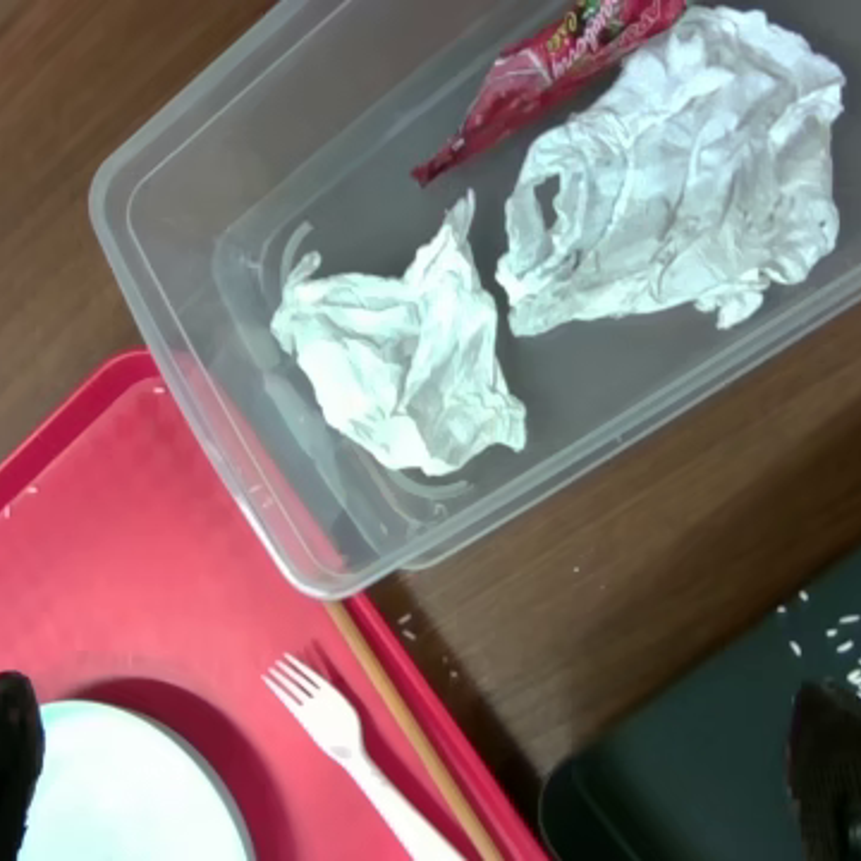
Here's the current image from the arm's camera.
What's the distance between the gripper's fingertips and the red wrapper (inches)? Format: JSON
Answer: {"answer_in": 11.3}
